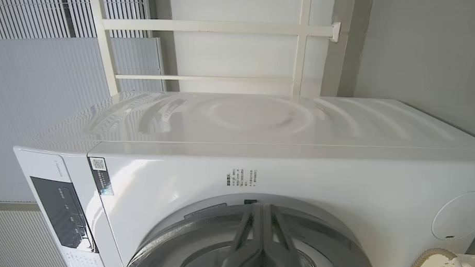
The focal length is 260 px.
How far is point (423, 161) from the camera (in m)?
0.377
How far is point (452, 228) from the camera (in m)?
0.441
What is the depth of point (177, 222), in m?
0.385
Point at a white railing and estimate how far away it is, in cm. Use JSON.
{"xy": [300, 30], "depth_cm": 97.4}
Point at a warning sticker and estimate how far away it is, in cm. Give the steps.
Location: (242, 176)
Edge pixels: (226, 176), (257, 179)
Size in pixels = sqrt((257 - 226)**2 + (179 - 176)**2) = 31 px
Physical size ~ 4.6 cm
Depth = focal length * physical size / size in pixels = 260 * 4.6 / 31 = 38.6 cm
